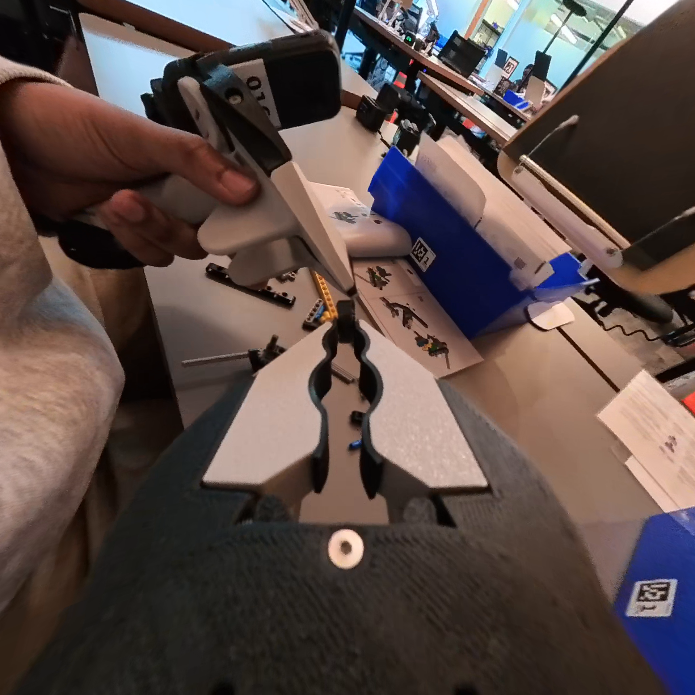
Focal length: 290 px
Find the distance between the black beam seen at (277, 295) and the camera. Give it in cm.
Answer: ~28.8 centimetres.
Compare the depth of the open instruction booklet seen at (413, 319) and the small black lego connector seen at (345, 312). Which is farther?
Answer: The open instruction booklet.
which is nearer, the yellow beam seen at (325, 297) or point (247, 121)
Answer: Point (247, 121).
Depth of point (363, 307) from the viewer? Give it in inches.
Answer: ~13.3 inches.
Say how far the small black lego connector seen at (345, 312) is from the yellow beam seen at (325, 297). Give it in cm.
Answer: ~17.9 centimetres.
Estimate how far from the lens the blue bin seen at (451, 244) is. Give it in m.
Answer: ~0.366 metres.
